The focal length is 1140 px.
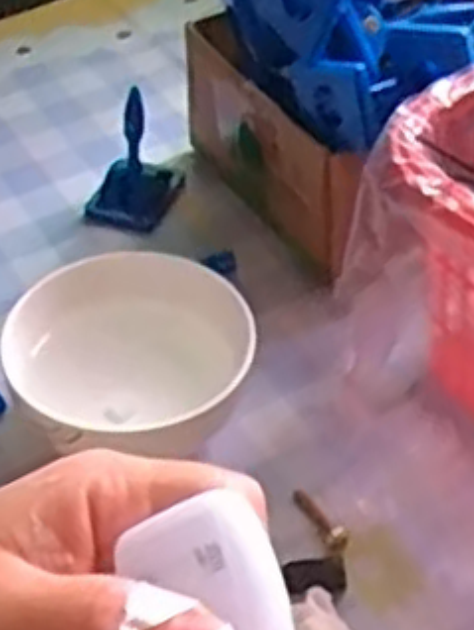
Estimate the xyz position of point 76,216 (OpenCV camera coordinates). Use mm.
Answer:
(-74, -45, 522)

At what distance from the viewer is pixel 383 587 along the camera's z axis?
389 mm

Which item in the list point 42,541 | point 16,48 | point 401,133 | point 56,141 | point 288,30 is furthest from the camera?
point 16,48

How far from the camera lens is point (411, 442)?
0.431 meters

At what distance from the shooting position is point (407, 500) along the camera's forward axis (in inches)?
16.22

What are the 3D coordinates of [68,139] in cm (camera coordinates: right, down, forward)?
(-8.6, -9.0, 57.5)

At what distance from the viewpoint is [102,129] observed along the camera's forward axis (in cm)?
57.1

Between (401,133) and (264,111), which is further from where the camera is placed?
(264,111)

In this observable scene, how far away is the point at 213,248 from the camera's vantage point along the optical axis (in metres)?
0.503

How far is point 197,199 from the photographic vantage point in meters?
0.532

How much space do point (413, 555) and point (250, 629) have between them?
0.163 meters

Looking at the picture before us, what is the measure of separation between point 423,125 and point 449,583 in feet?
0.493

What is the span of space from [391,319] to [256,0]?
0.144 m

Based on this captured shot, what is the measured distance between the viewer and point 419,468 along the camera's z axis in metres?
0.422

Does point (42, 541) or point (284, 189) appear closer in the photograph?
point (42, 541)

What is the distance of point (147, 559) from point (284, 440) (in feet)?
0.587

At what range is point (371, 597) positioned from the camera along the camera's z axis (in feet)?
1.267

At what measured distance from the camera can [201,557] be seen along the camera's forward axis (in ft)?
0.823

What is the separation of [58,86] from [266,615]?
0.417 m

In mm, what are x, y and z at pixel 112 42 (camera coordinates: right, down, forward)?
(-72, -157, 641)

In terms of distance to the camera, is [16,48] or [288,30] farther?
[16,48]

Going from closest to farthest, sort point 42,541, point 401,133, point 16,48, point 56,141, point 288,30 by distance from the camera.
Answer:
1. point 42,541
2. point 401,133
3. point 288,30
4. point 56,141
5. point 16,48

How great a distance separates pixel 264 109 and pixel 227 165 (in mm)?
64
